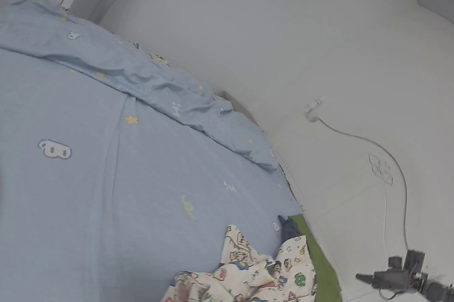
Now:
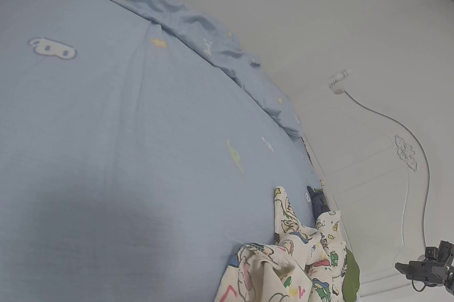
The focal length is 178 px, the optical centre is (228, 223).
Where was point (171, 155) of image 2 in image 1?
[135, 219]
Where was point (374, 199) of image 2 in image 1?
[354, 217]
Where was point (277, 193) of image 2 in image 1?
[228, 230]
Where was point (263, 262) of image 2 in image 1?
[192, 283]
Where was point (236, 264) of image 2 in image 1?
[174, 284]
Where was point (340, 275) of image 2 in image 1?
[310, 294]
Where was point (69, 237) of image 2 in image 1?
[79, 268]
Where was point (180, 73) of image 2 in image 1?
[147, 147]
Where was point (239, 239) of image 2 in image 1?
[179, 269]
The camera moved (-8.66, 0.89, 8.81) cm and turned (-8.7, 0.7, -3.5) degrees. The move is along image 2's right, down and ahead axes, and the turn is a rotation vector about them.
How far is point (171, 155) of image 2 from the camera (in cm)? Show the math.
Same point in image 1: (135, 219)
Lens distortion: too large to triangulate
Estimated depth ~ 14.6 cm
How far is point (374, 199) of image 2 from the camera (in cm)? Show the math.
Same point in image 1: (354, 217)
Lens distortion: too large to triangulate
Estimated depth ~ 80.2 cm
